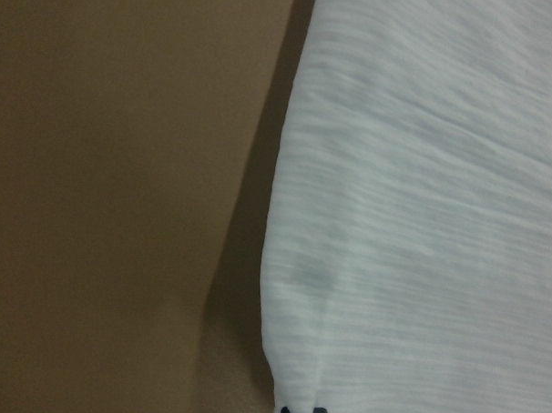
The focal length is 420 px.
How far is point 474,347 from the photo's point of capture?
18.6 centimetres

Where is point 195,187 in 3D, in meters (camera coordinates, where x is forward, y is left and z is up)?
(0.157, 0.030, 0.007)

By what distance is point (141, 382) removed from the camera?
0.156 meters

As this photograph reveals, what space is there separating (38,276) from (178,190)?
56 mm

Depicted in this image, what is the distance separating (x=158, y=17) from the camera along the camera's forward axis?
5.94 inches

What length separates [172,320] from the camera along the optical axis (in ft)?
0.517

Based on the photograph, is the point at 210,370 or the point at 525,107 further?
the point at 525,107

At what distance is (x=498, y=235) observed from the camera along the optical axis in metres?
0.185

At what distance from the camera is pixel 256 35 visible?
0.159m

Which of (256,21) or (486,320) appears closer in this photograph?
(256,21)

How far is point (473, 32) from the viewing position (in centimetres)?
17.9

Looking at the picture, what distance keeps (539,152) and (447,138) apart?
48mm

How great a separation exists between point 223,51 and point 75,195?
7.4 centimetres

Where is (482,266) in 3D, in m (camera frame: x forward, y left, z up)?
(0.184, -0.089, -0.026)

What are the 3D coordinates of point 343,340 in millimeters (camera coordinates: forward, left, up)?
(161, -26, -51)

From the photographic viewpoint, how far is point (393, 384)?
173 millimetres

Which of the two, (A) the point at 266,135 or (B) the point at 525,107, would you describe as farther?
(B) the point at 525,107

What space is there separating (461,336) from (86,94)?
0.178m

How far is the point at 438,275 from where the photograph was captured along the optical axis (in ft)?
0.586

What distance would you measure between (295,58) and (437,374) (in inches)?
5.64

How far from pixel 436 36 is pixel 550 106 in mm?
64
